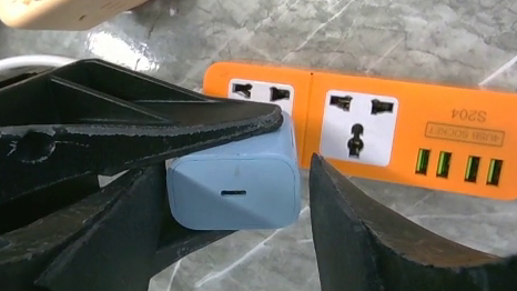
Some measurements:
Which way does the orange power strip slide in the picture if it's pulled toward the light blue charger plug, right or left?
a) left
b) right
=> a)
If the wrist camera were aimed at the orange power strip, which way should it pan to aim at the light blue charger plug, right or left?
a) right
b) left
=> b)
